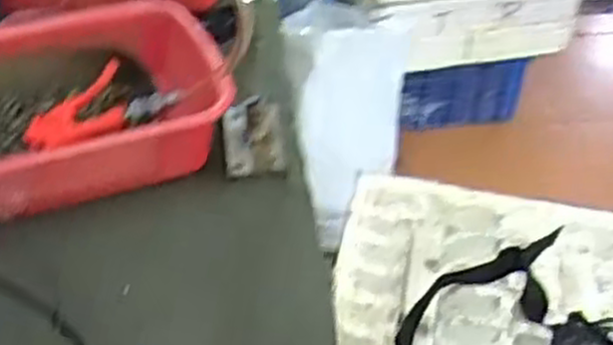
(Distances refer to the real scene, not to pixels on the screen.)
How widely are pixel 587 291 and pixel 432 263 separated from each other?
193 millimetres

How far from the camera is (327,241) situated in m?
1.841

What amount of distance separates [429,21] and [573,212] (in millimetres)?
1080

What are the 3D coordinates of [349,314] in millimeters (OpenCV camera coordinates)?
(44, 147, 829)

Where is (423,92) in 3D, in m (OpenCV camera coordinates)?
(0.311, -0.215, 2.204)

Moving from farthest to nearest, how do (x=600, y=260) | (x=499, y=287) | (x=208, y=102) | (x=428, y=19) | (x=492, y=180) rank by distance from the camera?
(x=492, y=180), (x=428, y=19), (x=600, y=260), (x=499, y=287), (x=208, y=102)

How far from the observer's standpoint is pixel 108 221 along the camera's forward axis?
2.711 feet

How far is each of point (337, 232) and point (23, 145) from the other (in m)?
1.080

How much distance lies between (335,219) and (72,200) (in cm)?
107.5

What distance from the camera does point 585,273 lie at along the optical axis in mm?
1008

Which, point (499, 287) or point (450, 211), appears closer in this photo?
point (499, 287)

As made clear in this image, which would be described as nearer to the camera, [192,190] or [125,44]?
[192,190]

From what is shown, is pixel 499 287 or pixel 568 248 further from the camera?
pixel 568 248

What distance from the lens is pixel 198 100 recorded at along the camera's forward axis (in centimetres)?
80.2

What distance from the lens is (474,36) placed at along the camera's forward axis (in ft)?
6.874

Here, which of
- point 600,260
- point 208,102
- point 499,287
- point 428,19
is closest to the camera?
point 208,102

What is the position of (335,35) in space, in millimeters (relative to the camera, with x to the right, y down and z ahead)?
(58, -282, 1670)

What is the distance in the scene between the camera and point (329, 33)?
1.663 m

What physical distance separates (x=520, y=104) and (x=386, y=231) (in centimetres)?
160.5

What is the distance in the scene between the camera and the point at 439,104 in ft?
7.452

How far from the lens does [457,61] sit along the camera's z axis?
212.9 centimetres

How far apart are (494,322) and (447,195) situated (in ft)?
0.677

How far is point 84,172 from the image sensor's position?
76.4 centimetres
